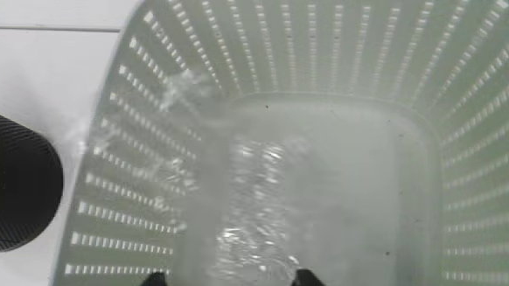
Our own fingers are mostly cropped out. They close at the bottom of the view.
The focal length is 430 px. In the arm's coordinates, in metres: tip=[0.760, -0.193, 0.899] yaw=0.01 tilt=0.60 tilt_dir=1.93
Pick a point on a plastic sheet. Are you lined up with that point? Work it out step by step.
Plastic sheet: at (250, 226)
Where the gripper would land if lowered straight down: (269, 268)
Gap right in the image ≈ -0.010 m
Gap up in the image ≈ 0.022 m
Image right, in the arm's axes = (cos(yaw), sin(yaw)) = (cos(0.01), sin(0.01)) = (1.000, 0.010)
Image up, in the arm's axes = (-sin(yaw), cos(yaw)) = (-0.010, 1.000)
Move = gap right × image right + gap up × image up = -0.010 × (1.000, 0.010) + 0.022 × (-0.010, 1.000) = (-0.010, 0.022) m
Target = tip + move = (0.760, -0.193) + (-0.010, 0.022) = (0.750, -0.171) m
Length of the move = √((-0.010)² + 0.022²) = 0.024 m
Lined up (within 0.02 m)? 0.024 ≥ 0.02, so no
